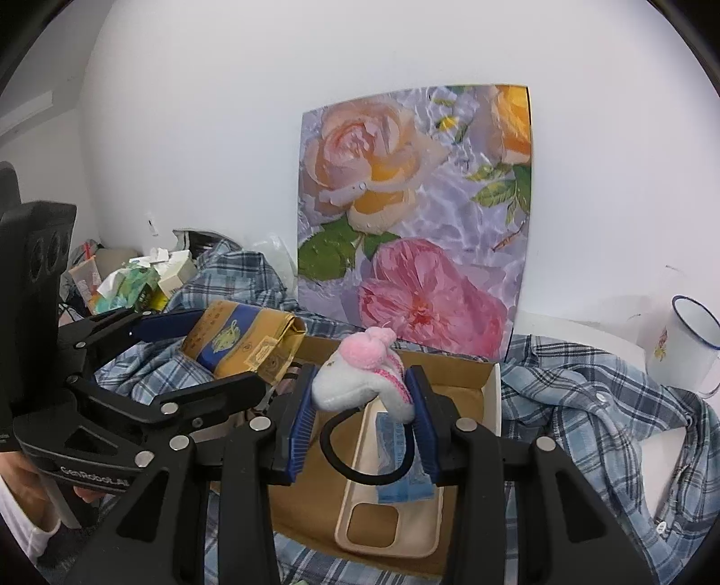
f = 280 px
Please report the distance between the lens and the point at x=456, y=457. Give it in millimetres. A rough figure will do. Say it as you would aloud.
Sixty-four millimetres
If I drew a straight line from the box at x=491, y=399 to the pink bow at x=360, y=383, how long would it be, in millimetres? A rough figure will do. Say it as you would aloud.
One hundred sixty-five millimetres
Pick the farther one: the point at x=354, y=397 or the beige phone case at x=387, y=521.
The beige phone case at x=387, y=521
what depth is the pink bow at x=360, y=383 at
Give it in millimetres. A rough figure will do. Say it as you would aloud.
Ninety-four millimetres
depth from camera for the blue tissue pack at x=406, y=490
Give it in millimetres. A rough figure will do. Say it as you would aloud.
One hundred fifty-five millimetres
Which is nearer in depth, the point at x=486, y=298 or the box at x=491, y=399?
The box at x=491, y=399
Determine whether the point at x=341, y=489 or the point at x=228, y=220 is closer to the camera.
The point at x=341, y=489
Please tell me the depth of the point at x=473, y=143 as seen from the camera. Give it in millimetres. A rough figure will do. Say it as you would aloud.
Two hundred twenty-six millimetres
